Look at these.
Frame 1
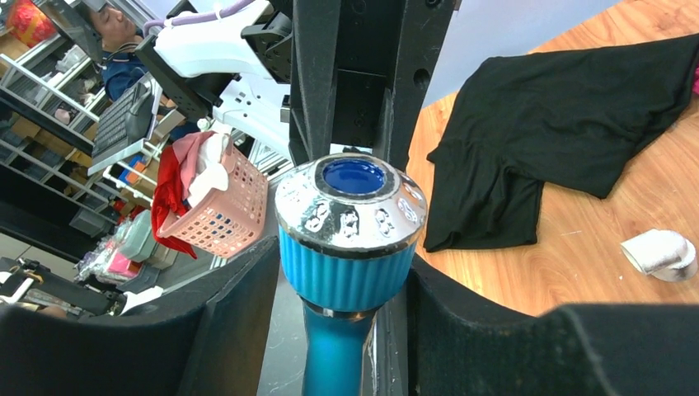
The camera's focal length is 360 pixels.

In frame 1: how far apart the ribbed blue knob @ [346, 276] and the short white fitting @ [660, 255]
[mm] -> Approximately 362 mm.
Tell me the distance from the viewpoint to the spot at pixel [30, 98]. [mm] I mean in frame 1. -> Approximately 3552 mm.
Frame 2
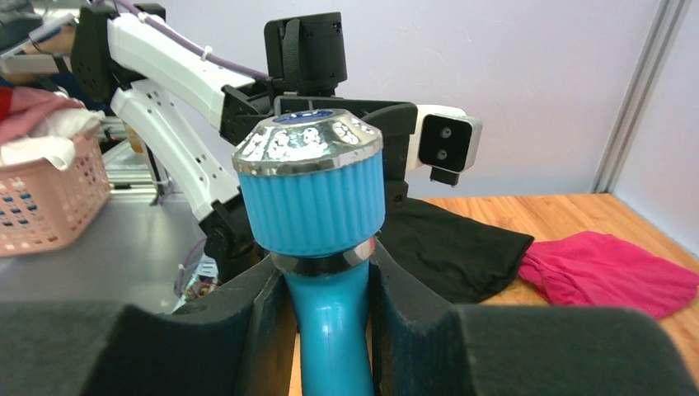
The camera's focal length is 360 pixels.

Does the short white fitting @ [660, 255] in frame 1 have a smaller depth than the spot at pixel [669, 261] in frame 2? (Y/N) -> Y.
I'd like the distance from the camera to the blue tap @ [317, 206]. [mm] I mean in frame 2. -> Approximately 82 mm.
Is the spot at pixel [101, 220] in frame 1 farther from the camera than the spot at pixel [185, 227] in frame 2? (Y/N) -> Y.
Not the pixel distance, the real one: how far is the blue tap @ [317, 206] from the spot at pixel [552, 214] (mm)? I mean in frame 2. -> Approximately 762 mm.
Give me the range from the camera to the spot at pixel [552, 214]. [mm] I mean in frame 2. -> Approximately 714 mm.
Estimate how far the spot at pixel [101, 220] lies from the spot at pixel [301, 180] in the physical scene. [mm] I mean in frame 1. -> Approximately 5196 mm.
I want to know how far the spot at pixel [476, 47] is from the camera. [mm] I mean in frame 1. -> Approximately 699 mm.
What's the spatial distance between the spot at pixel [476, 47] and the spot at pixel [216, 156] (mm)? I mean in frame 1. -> Approximately 617 mm.
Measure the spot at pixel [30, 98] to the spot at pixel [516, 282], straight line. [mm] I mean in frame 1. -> Approximately 4748 mm.
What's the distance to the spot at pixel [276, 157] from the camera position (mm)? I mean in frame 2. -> Approximately 79 mm.
